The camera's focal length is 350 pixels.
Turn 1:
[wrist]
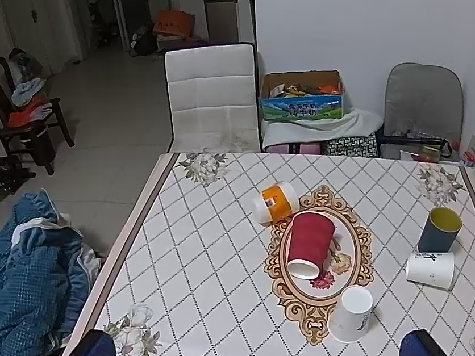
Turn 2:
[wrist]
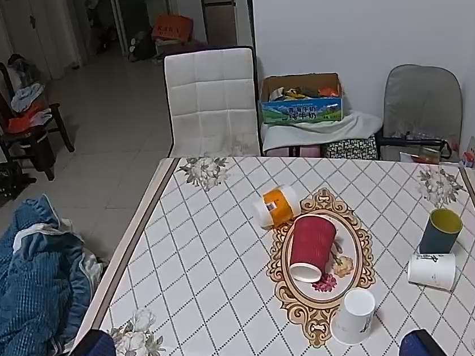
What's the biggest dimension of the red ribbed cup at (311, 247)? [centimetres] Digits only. 13.4
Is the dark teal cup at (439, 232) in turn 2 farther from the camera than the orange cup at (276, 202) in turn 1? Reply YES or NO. NO
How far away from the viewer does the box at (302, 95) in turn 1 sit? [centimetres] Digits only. 141.1
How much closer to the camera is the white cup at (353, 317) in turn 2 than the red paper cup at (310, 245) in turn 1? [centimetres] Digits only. 12.3
